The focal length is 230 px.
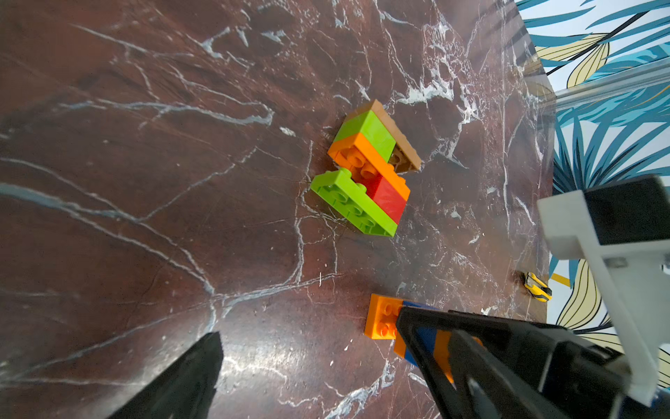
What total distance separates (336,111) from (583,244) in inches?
6.45

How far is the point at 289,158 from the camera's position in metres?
0.157

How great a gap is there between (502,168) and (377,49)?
300mm

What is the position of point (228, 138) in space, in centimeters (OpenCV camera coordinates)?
(-6.0, -3.8, 13.4)

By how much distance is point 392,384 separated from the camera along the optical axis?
216 millimetres

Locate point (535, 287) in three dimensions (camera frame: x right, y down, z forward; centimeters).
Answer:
(37.2, 13.5, 43.1)

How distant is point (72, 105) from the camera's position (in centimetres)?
9.8

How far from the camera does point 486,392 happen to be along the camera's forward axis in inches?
2.85

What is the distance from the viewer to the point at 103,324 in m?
0.103

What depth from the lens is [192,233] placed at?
0.123 m

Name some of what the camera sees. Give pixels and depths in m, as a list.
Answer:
- marble-patterned table (145, 181): 0.112 m

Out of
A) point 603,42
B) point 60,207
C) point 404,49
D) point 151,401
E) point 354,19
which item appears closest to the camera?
point 151,401

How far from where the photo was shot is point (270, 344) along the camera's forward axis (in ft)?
0.485

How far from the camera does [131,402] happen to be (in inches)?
2.41

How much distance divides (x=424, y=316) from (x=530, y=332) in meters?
0.059

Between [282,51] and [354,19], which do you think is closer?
[282,51]

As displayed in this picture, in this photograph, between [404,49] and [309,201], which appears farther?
[404,49]

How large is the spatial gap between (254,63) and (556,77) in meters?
0.788
